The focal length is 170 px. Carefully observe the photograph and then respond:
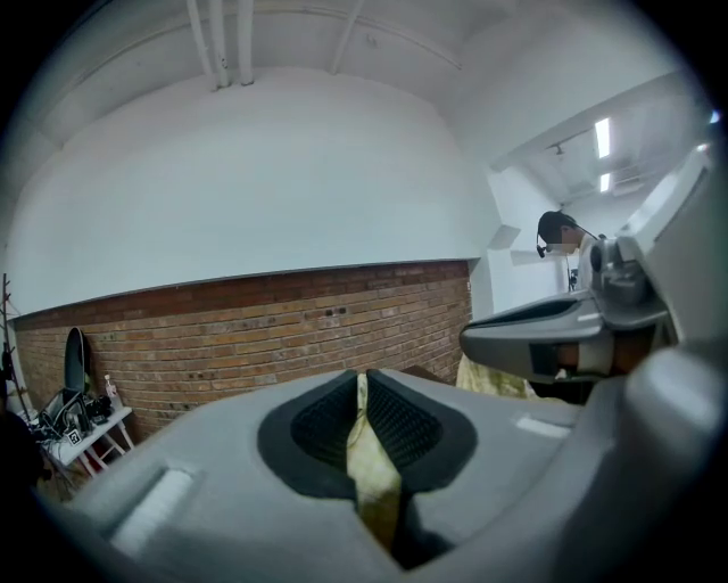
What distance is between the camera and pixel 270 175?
662mm

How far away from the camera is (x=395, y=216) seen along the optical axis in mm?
889

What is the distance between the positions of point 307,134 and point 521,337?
1.154 meters

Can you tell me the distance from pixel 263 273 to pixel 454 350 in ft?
4.461

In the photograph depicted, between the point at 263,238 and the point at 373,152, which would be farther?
the point at 373,152

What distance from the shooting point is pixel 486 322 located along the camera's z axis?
0.108 m

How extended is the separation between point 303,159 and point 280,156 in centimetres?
11.6

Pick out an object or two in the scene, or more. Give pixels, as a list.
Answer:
- clothing [367, 456]

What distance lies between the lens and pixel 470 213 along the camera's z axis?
113.6cm

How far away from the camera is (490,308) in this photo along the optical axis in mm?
1110

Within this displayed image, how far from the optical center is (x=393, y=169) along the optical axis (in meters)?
0.903

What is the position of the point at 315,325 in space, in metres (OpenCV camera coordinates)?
(-0.247, 0.190, 0.853)

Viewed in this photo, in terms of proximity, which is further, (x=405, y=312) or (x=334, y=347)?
(x=405, y=312)

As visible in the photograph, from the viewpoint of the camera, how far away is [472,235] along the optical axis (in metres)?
1.131

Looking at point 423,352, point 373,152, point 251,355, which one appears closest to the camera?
point 251,355

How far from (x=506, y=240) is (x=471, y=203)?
1.362 feet

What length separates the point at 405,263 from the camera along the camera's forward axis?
41.42 inches

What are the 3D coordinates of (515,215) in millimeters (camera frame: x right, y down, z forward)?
(1223, -584, 1052)
